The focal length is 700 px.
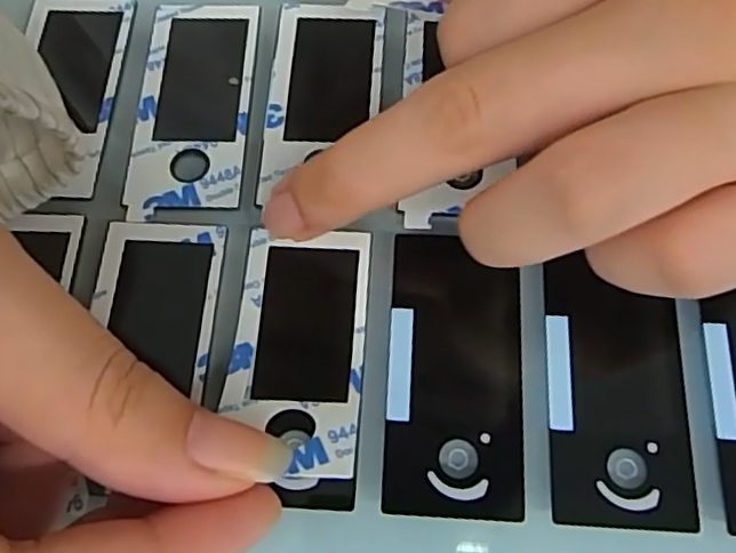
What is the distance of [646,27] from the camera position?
112 mm

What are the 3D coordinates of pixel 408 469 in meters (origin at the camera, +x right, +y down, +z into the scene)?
(0.008, 0.038, 0.139)

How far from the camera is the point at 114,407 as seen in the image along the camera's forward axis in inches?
4.22

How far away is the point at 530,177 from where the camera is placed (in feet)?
0.36

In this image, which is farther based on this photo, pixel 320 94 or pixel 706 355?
pixel 320 94

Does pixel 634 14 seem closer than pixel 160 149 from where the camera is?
Yes

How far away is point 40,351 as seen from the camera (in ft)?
0.34

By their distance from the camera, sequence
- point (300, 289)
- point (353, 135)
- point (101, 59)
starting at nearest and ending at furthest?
point (353, 135), point (300, 289), point (101, 59)

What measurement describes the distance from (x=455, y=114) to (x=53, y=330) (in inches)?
2.90

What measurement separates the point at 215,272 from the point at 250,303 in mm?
11

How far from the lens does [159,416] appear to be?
11.1 cm

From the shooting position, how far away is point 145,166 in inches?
6.57

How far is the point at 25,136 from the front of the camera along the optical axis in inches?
6.53

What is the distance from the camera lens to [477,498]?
136 mm

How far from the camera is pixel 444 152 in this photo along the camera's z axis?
125 mm

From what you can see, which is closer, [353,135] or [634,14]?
[634,14]

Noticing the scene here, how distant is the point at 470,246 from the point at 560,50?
0.120ft

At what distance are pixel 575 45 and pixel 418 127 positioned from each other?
2.9 cm

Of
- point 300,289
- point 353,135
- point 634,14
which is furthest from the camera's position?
point 300,289

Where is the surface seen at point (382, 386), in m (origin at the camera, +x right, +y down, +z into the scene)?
(0.003, 0.023, 0.146)

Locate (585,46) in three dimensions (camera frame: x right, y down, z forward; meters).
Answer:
(0.036, -0.038, 0.116)

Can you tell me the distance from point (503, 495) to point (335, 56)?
112mm
